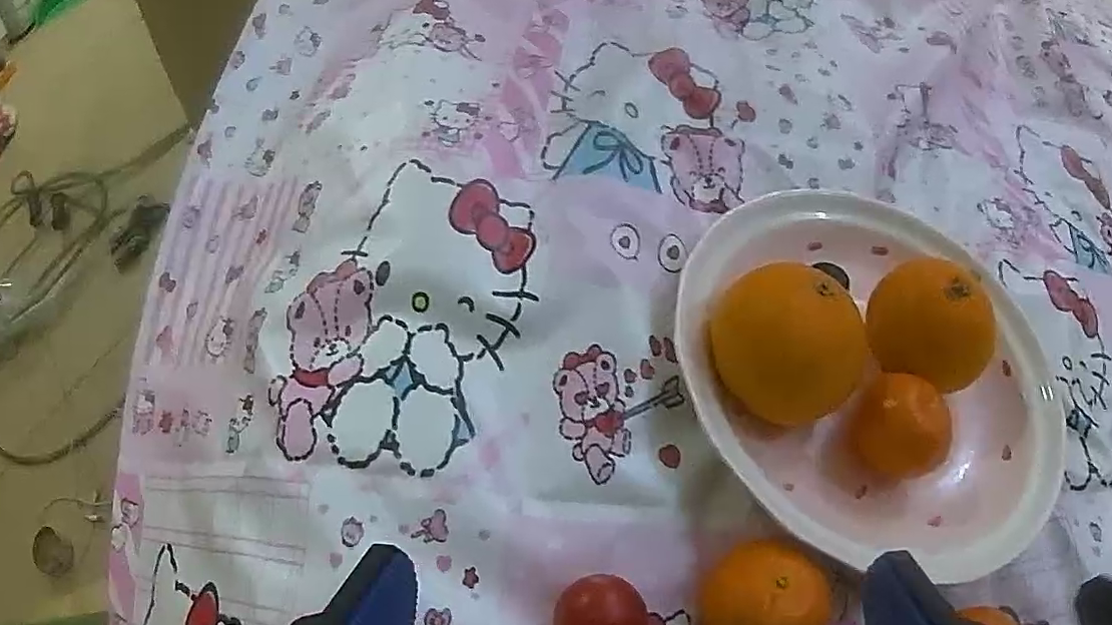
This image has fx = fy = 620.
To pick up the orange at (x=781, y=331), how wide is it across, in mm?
61 millimeters.
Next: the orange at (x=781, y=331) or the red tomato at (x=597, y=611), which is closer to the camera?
The red tomato.
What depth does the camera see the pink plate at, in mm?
239 millimeters.
